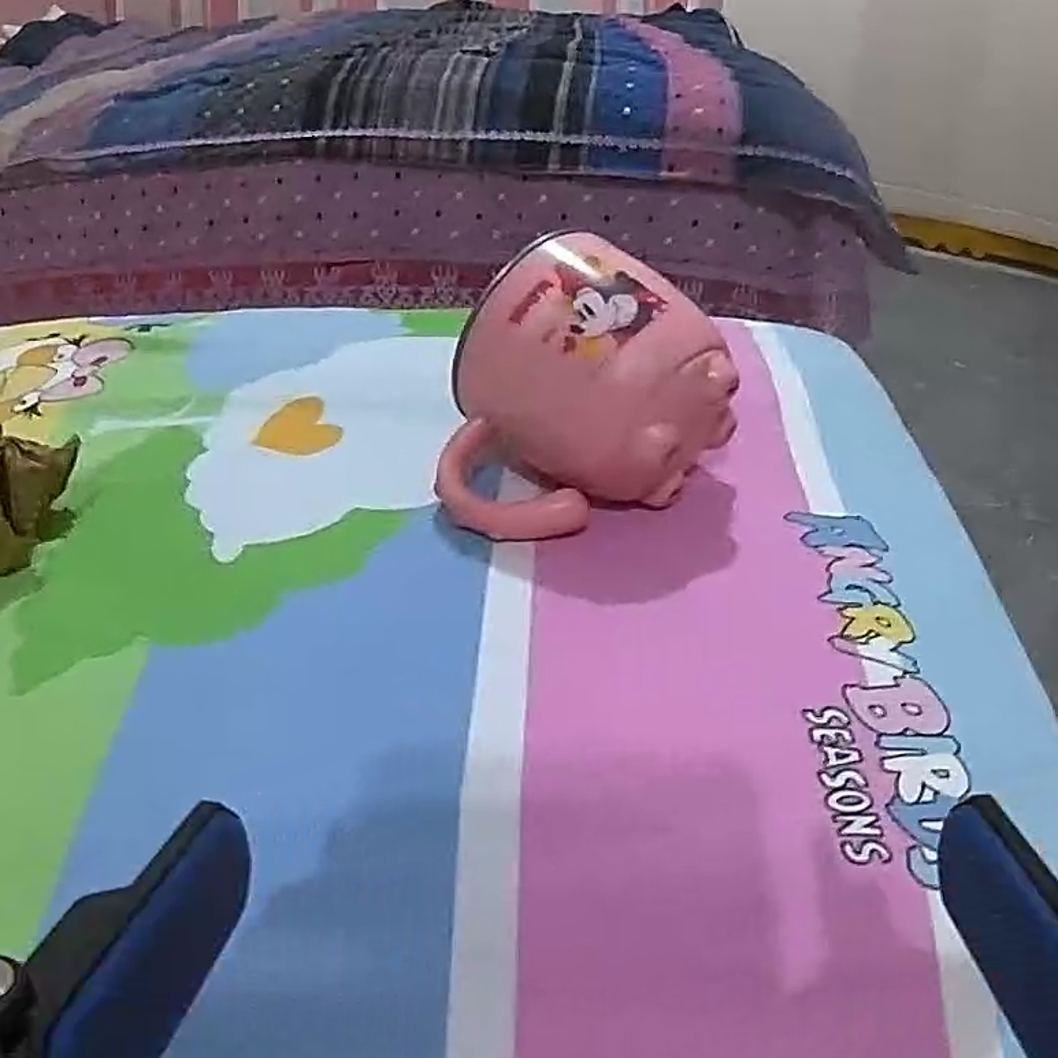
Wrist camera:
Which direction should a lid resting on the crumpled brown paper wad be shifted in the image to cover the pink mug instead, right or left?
right
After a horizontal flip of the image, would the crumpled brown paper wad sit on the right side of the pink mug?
yes
